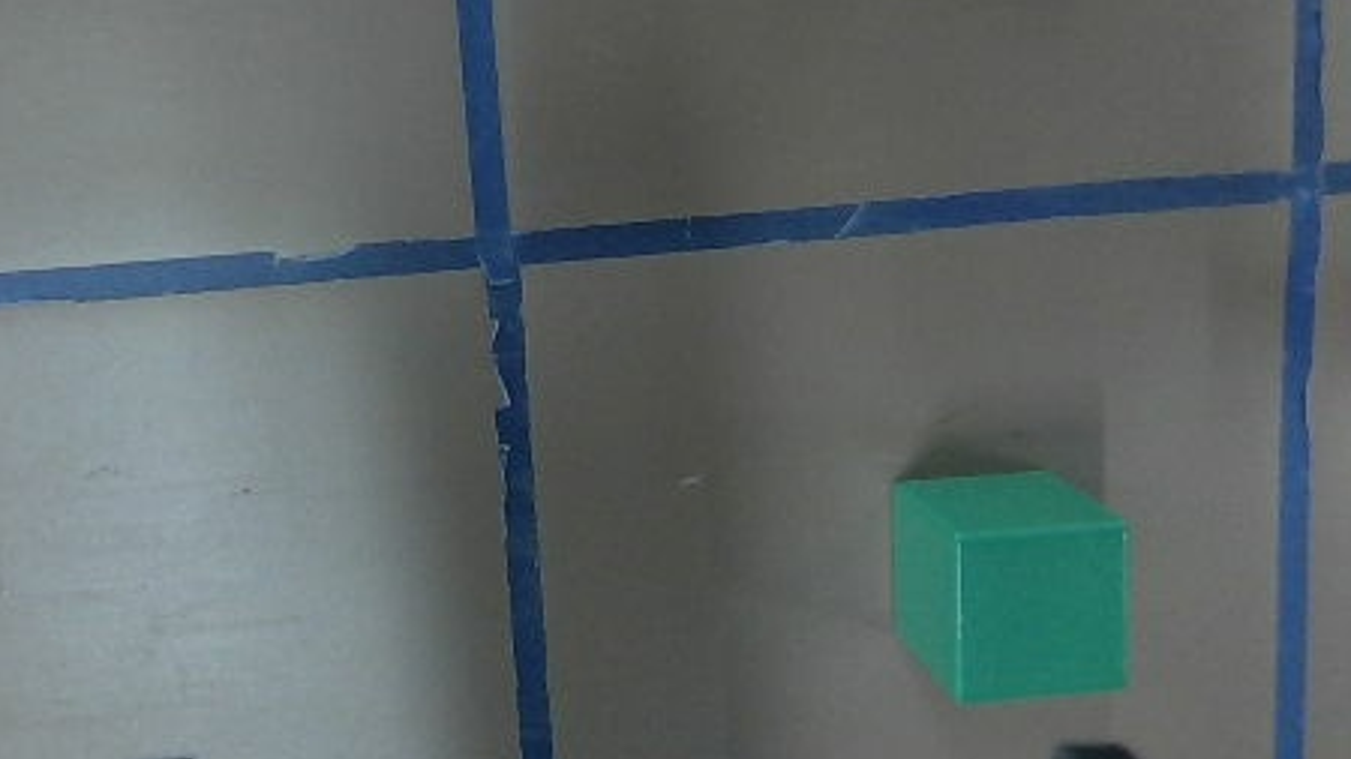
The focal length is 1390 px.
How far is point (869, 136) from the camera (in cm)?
40.0
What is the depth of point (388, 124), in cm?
38.9
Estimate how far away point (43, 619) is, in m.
0.40
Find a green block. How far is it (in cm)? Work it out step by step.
Position in the image: (1010, 562)
Edges: (894, 594), (1128, 581)
Apparent size = sqrt((1128 - 894)^2 + (594 - 581)^2) = 234 px
Actual size ≈ 6.5 cm
Distance = focal length * actual size / apparent size = 1390 * 6.5 / 234 = 38.6 cm
